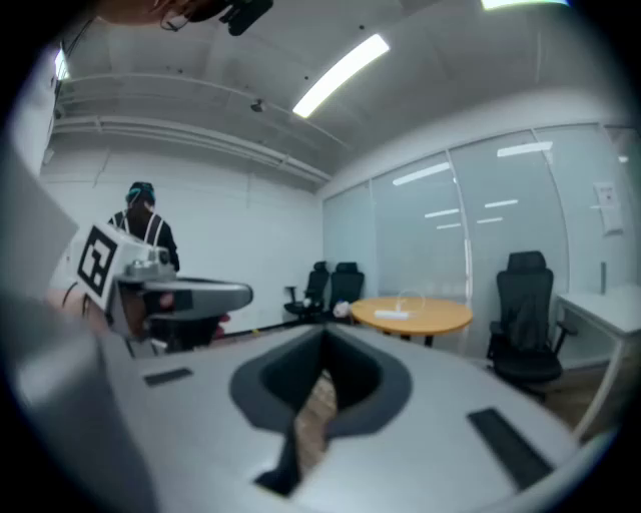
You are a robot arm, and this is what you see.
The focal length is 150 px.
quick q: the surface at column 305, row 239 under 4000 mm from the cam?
Yes.

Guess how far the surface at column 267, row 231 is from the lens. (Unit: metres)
2.371 m.

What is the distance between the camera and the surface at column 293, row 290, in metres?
2.509 m.

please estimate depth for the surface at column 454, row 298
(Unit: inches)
47.8 in.

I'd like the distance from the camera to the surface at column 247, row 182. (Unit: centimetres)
221.1 cm.

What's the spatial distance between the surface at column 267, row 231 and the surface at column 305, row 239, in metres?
0.725 m.

